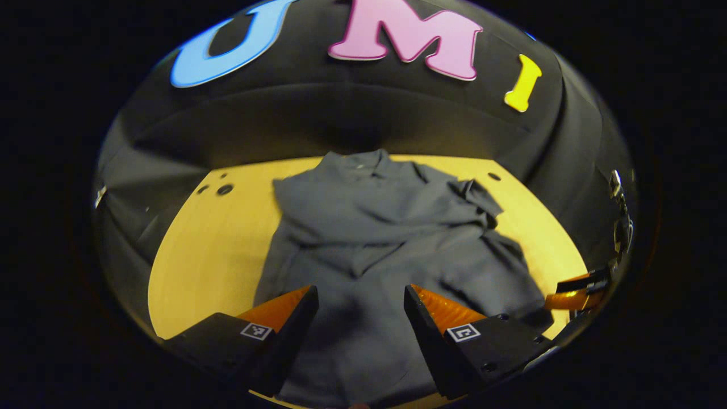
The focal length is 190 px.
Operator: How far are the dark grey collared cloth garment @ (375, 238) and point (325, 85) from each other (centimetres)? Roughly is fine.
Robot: Measured point to point, the dark grey collared cloth garment @ (375, 238) and point (325, 85) are 37 cm apart.
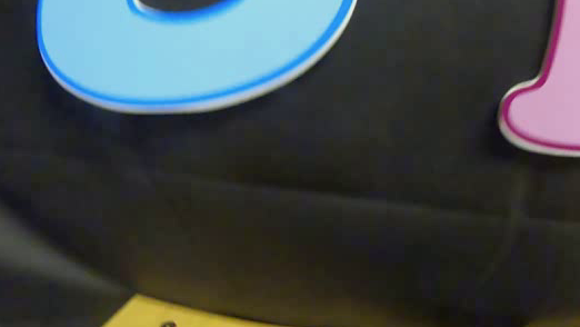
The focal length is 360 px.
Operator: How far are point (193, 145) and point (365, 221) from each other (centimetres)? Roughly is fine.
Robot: Measured point to point, point (193, 145) and point (365, 221) are 16 cm apart.
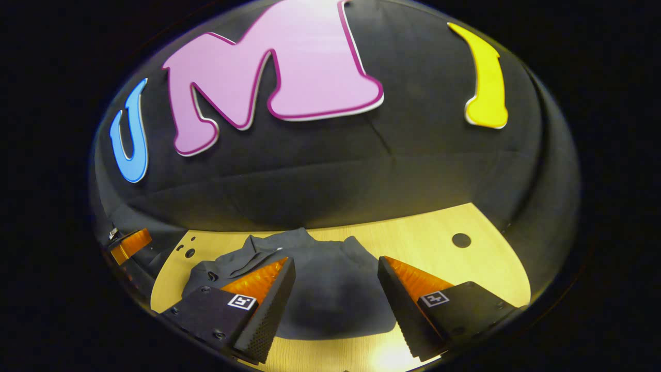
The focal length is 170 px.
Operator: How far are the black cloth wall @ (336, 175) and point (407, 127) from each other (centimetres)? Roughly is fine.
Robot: Measured point to point, the black cloth wall @ (336, 175) and point (407, 127) are 15 cm apart.
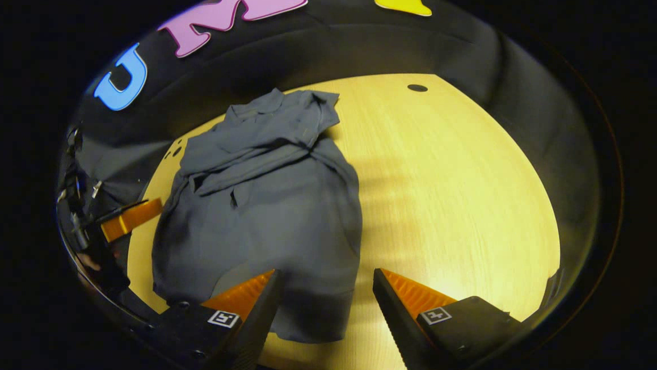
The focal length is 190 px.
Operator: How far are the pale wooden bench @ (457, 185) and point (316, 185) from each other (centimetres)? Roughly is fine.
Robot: Measured point to point, the pale wooden bench @ (457, 185) and point (316, 185) are 20 cm apart.
